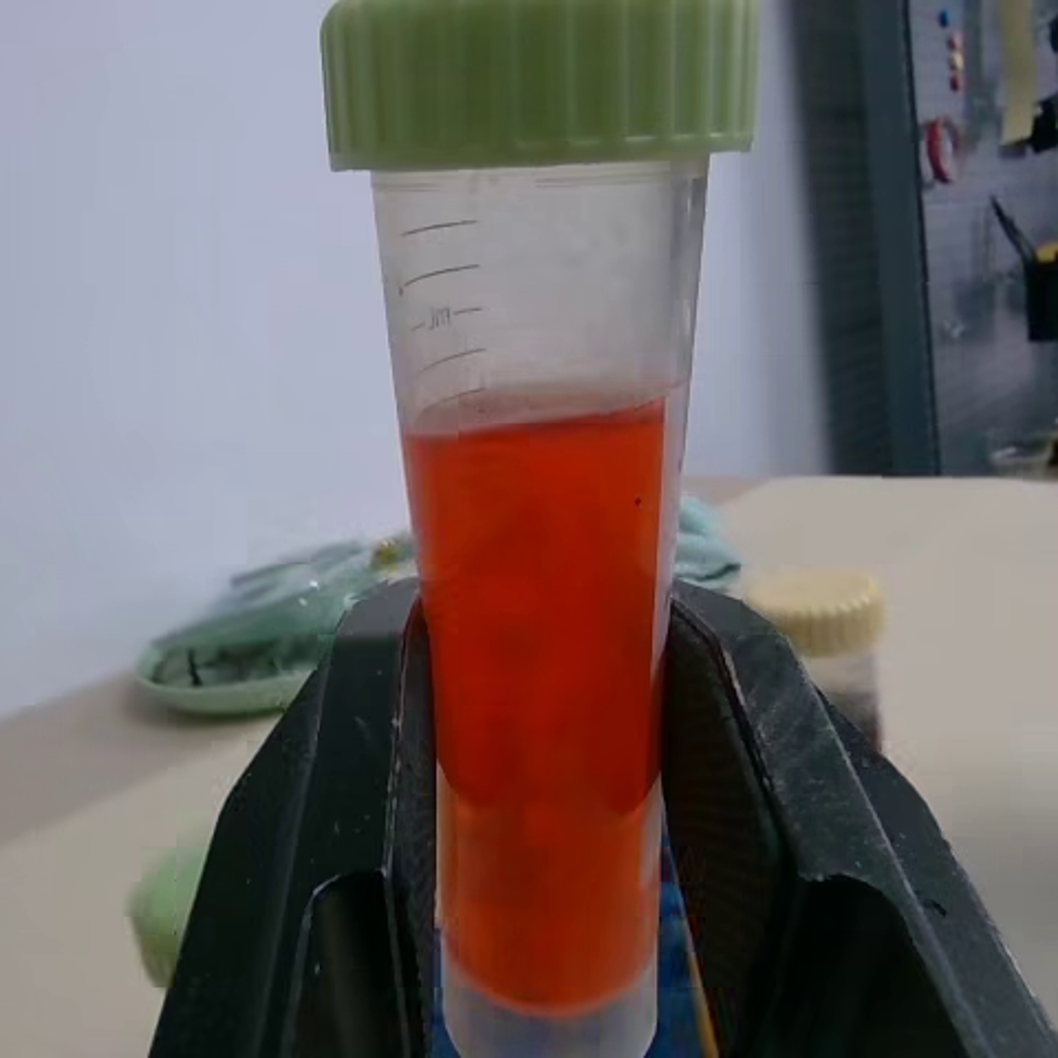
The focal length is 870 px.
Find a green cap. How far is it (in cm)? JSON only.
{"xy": [437, 82], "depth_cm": 5.9}
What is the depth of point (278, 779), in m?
0.065
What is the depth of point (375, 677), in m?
0.075
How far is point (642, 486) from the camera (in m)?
0.073
